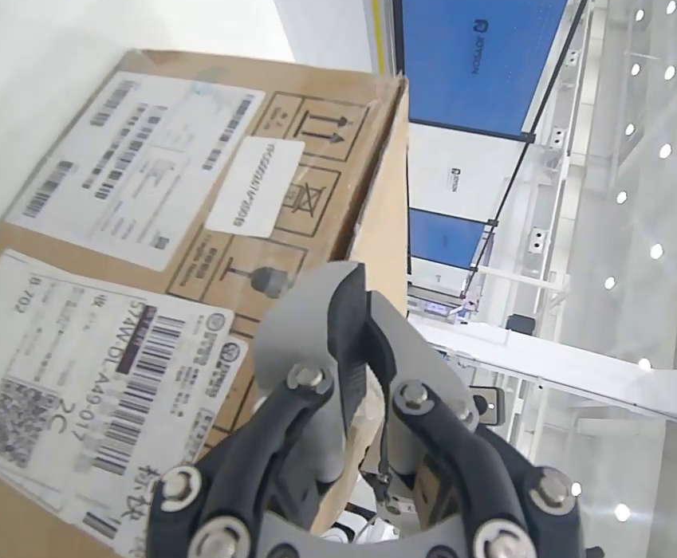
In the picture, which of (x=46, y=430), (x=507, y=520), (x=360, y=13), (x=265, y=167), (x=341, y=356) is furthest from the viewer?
(x=360, y=13)

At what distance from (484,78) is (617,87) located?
5.012 metres

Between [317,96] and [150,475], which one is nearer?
[150,475]

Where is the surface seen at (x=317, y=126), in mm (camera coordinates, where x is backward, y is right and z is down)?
(-178, -9, -70)

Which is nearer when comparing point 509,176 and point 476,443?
point 476,443

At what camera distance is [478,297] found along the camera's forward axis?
5.944 meters

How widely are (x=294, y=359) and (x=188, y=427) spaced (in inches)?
2.32

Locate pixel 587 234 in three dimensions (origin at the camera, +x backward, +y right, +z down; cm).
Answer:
(-557.6, 379.6, -68.2)

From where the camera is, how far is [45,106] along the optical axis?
0.193 m

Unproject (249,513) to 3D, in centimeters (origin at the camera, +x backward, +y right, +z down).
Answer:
(-6.4, -1.5, 4.0)

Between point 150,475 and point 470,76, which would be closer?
point 150,475

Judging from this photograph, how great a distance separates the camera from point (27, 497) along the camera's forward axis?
5.03 inches

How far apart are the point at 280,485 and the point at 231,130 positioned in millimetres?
161

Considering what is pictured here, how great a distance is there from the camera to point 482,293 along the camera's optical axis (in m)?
5.966

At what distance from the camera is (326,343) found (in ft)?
0.326

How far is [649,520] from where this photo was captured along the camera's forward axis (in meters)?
3.834

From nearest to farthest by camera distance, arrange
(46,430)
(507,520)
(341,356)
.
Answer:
(507,520), (341,356), (46,430)

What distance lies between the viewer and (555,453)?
5.313 meters

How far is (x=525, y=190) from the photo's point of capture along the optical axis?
574.9 centimetres

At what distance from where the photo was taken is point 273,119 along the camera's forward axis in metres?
0.183

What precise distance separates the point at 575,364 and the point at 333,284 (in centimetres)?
552.4

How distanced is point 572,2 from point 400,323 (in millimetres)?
2589

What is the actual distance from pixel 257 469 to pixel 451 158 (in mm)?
3578
